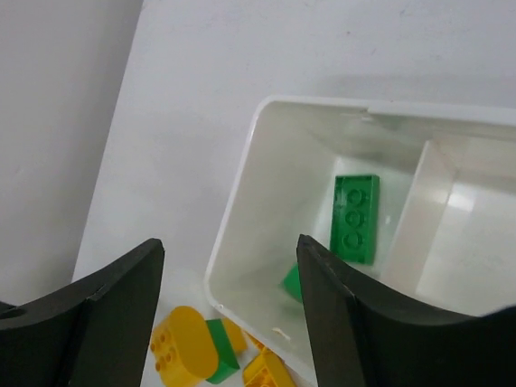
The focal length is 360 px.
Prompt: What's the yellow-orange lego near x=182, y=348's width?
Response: 0.048 m

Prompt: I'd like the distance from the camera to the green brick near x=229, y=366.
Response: 0.299 m

